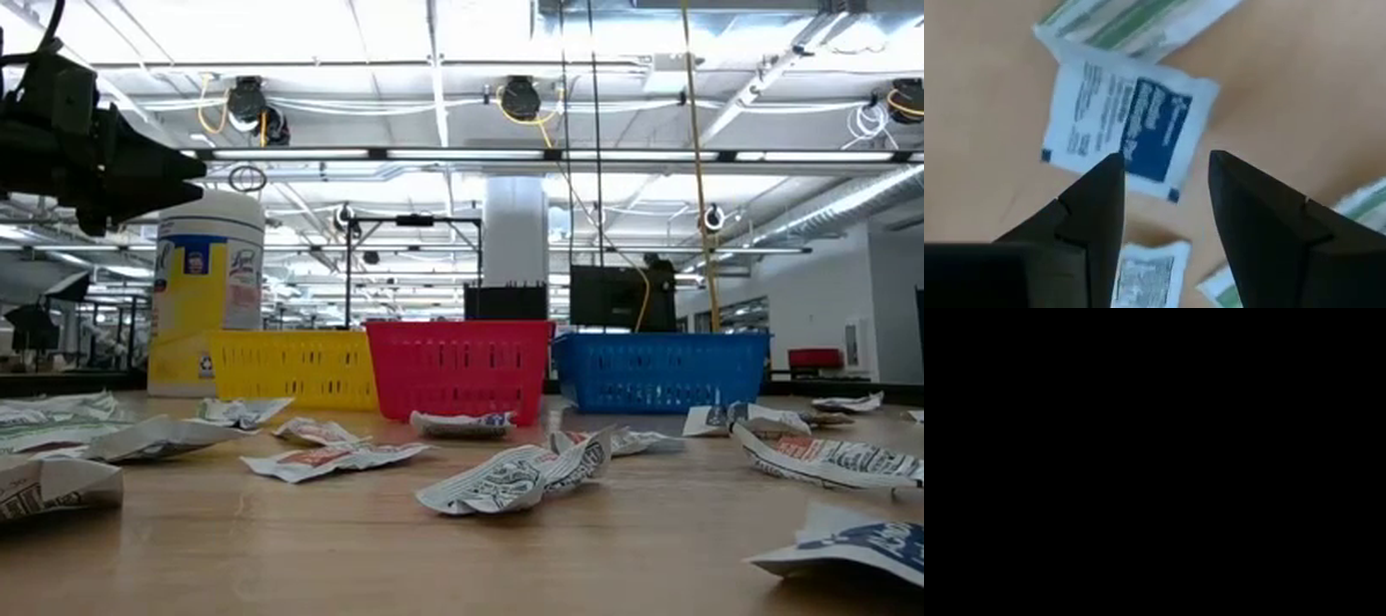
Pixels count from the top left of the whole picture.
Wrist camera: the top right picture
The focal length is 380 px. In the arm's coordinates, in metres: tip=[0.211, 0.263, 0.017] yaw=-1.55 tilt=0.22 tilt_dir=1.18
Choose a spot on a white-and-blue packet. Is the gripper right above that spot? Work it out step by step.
White-and-blue packet: at (1128, 117)
Spot straight below the gripper: (1171, 144)
Gap right in the image ≈ -0.015 m
Gap up in the image ≈ 0.008 m
Image right, in the arm's axes = (cos(yaw), sin(yaw)) = (cos(-1.55), sin(-1.55)) = (0.021, -1.000)
Image up, in the arm's axes = (-sin(yaw), cos(yaw)) = (1.000, 0.021)
Move = gap right × image right + gap up × image up = -0.015 × (0.021, -1.000) + 0.008 × (1.000, 0.021) = (0.008, 0.015) m
Target = tip + move = (0.211, 0.263) + (0.008, 0.015) = (0.219, 0.278) m
Length of the move = √(0.008² + 0.015²) = 0.017 m
Lined up (within 0.02 m)? 0.017 < 0.02, so yes
